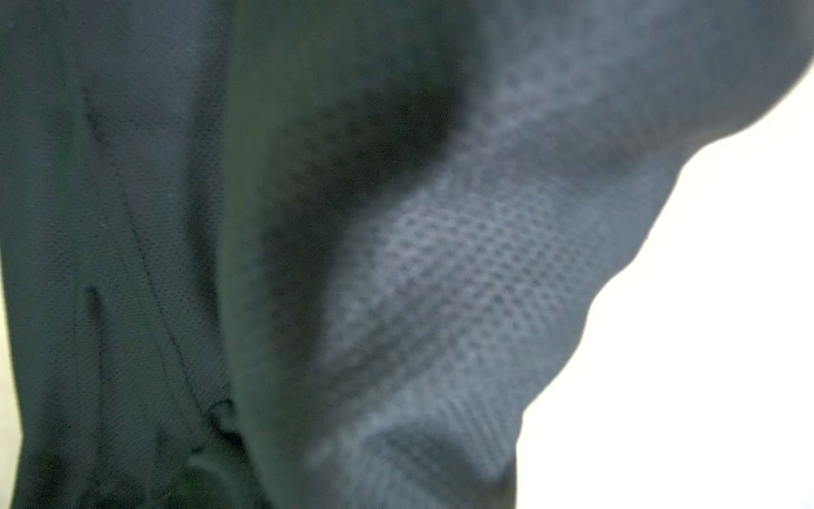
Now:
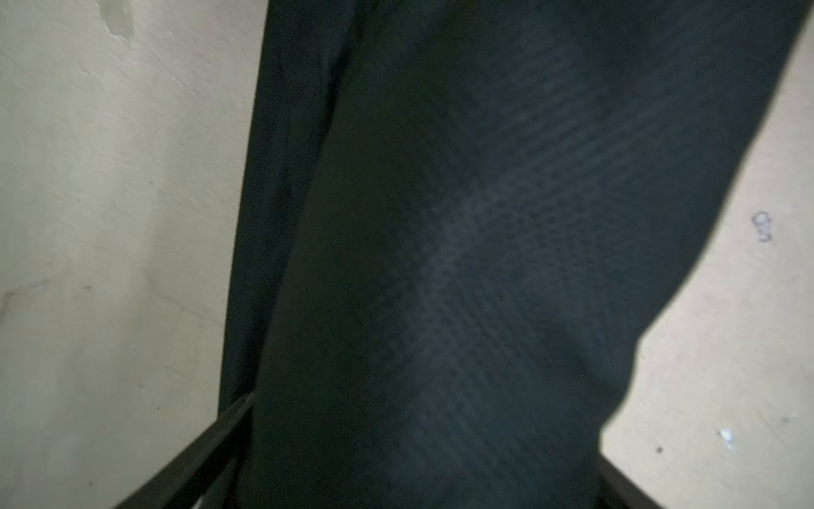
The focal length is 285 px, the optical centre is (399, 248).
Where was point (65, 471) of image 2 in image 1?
out of view
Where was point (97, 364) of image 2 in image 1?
out of view
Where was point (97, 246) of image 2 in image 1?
out of view
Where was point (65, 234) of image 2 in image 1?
out of view
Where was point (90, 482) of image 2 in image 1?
out of view
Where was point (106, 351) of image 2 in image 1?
out of view
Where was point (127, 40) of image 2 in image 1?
out of view
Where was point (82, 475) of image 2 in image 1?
out of view
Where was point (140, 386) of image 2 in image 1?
out of view
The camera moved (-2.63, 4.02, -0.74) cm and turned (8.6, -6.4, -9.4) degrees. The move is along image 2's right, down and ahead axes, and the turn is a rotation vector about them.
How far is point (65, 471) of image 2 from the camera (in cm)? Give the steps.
Match in image 1: out of view, so can't triangulate
Depth ≈ 12.7 cm
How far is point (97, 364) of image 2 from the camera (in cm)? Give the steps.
Match in image 1: out of view, so can't triangulate
Depth ≈ 12.1 cm
